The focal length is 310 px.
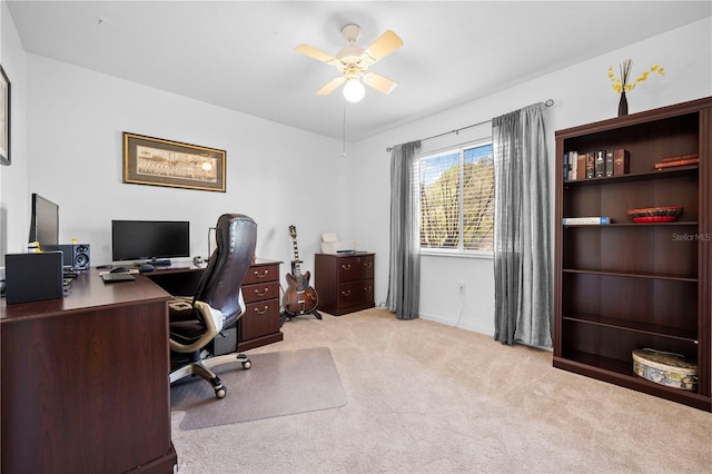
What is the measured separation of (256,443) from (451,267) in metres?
2.71

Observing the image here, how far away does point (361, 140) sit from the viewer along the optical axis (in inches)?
187

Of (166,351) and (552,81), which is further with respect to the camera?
(552,81)

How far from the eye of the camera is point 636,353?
2.20m

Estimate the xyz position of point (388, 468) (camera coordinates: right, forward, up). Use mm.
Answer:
(148, 1381, -1047)

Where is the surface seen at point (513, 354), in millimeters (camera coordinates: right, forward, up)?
(1394, 2707, -1039)

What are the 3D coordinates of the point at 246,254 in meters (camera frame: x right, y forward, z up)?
(-0.75, 2.09, -0.12)

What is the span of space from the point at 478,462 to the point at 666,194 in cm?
228

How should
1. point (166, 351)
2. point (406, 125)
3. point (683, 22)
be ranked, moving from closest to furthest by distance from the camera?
point (166, 351) < point (683, 22) < point (406, 125)

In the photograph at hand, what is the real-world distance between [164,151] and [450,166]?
3114 mm

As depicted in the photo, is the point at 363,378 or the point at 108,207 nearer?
the point at 363,378

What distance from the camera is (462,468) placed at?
4.53ft

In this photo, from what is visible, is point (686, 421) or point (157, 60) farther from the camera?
point (157, 60)

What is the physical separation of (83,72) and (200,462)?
10.6 ft

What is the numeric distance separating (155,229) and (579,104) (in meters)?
3.95

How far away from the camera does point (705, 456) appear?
4.76ft

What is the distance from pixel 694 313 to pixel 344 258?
125 inches

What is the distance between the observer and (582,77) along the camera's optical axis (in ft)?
8.54

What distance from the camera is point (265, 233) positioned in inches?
153

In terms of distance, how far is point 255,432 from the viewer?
65.2 inches

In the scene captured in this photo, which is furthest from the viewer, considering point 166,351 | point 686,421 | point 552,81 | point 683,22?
point 552,81

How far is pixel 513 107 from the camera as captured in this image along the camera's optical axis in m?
3.03

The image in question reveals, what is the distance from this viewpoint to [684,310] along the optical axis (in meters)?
2.13
